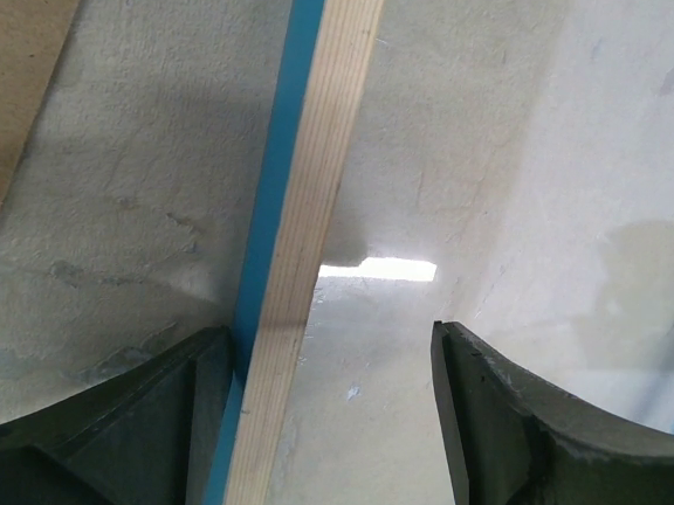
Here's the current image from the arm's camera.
What's the camera's distance to point (288,194)? Answer: 13.2 centimeters
Looking at this photo, would you say point (582,180) is nearer to the camera than point (126,348)? Reply YES or NO. Answer: NO
How long would a straight line from point (269,430) to point (226,209) be? Answer: 7.6 centimeters
Which is closer to where the photo was taken from, point (672,298) or point (322,484)? Answer: point (322,484)
